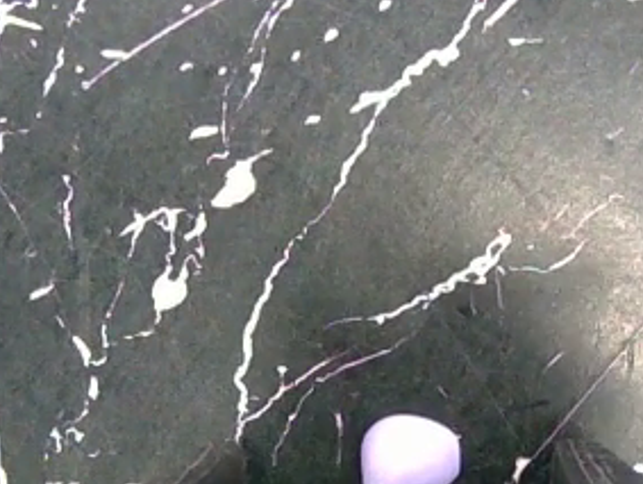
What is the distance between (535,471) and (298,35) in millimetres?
86

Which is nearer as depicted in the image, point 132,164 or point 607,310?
point 607,310

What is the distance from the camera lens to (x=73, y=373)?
166 millimetres

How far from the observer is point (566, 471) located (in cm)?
12.2

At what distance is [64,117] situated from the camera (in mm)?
170

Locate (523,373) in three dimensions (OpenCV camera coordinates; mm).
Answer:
(35, 22, 149)

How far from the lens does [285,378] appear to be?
0.518 ft

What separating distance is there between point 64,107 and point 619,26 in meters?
0.098

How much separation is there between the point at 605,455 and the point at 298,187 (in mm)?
70

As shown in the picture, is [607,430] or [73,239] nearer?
[607,430]

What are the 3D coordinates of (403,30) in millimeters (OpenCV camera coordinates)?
(14, -36, 158)

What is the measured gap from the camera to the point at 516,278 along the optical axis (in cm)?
15.1

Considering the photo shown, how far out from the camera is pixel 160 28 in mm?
168

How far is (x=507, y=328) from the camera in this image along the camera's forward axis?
0.493 ft

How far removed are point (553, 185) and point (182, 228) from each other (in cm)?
6.5

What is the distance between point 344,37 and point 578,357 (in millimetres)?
68

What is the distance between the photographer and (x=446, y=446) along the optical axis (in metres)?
0.143

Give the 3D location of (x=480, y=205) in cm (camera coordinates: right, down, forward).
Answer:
(2.7, -0.6, 15.3)

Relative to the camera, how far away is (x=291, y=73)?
162 mm

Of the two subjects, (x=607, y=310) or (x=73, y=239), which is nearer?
(x=607, y=310)
